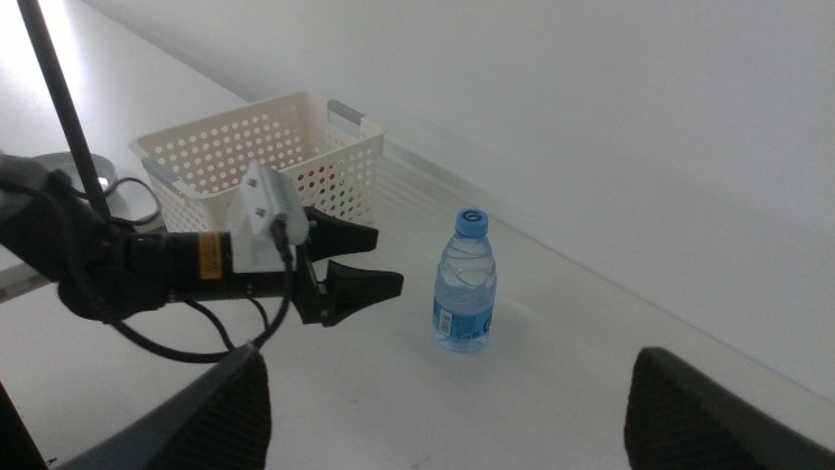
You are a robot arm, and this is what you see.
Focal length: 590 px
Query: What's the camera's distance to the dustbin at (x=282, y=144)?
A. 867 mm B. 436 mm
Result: A
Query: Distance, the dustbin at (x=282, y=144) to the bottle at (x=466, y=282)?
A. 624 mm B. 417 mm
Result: B
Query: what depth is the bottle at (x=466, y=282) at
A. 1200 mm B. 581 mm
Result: B
